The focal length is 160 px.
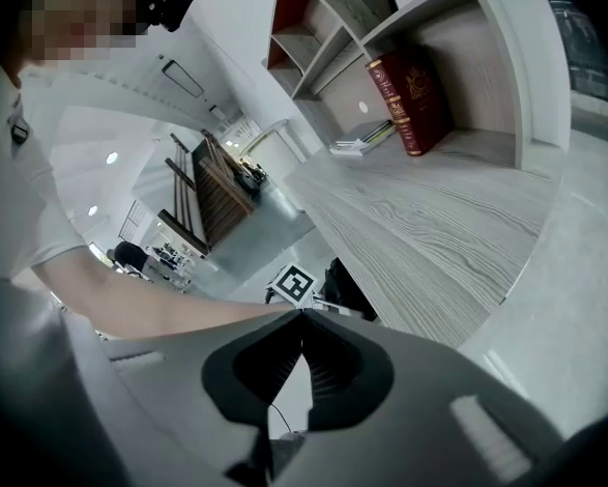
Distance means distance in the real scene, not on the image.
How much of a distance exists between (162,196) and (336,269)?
164.30 inches

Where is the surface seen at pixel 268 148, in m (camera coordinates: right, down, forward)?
(-0.293, -0.780, 1.149)

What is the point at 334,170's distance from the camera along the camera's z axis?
52.3 cm

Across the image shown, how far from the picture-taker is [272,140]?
3.722ft

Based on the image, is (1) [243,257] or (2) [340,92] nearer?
(2) [340,92]

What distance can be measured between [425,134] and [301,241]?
1.093m

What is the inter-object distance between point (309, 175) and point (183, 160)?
5.474m

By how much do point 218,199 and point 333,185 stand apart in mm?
3591

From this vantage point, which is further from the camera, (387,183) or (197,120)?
(197,120)

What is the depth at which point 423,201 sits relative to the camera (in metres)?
0.208

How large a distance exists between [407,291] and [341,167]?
18.48 inches

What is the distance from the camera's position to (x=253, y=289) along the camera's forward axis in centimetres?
143.0

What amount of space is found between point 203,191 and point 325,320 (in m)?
4.606

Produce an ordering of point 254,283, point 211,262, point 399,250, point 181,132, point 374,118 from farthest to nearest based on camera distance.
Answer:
point 181,132 → point 211,262 → point 254,283 → point 374,118 → point 399,250

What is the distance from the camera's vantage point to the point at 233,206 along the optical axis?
3.018 metres

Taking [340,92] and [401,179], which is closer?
[401,179]

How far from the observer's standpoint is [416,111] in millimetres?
217

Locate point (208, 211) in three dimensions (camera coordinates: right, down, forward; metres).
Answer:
(-2.291, -0.743, 3.383)

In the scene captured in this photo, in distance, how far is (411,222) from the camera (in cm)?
20.2

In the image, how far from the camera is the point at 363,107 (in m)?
0.491

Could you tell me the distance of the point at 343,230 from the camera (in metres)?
0.291

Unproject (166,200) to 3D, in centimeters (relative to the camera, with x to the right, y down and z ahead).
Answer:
(-309.5, -93.2, 277.4)

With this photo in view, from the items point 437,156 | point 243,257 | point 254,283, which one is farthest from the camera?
point 243,257
